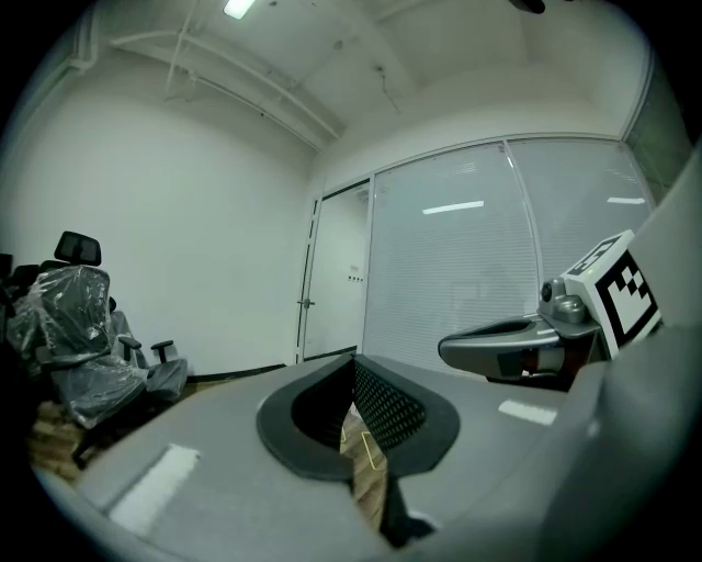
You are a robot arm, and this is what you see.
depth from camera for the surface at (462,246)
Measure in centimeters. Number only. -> 95.2
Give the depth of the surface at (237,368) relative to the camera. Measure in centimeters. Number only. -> 143.4
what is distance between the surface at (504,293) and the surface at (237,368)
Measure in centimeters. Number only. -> 238.1
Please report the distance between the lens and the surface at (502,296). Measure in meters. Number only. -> 0.775
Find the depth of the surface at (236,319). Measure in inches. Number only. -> 58.0
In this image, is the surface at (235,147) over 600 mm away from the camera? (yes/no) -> yes
